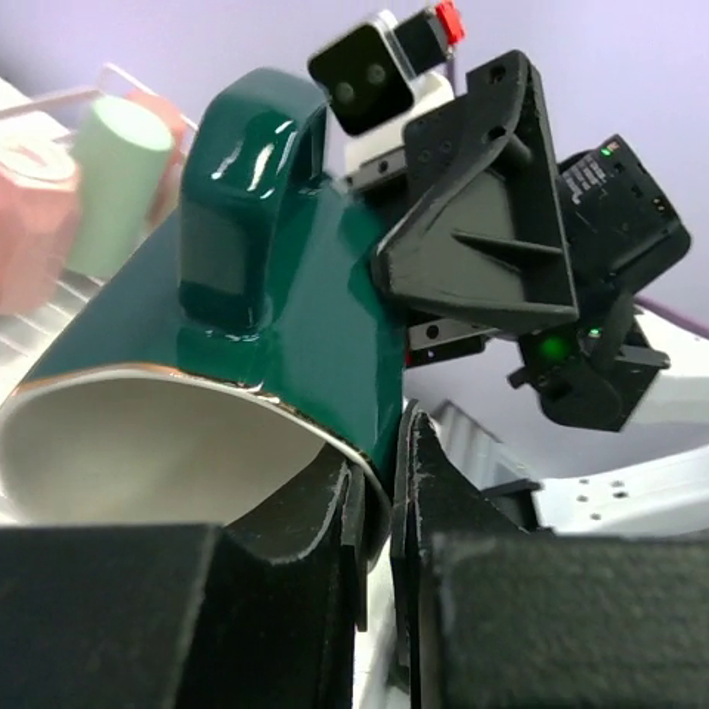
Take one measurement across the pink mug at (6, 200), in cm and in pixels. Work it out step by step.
True span ~ 12.3 cm
Opposite edges: (6, 133), (6, 313)
Apparent span = 313 - 133 = 180 px
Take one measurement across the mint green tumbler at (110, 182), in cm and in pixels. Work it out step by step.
True span ~ 14.4 cm
Opposite edges: (79, 272), (137, 105)
Apparent span = sqrt((137 - 79)**2 + (272 - 105)**2) = 177 px
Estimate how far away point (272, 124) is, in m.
0.104
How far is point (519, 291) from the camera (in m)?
0.191
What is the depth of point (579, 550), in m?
0.036
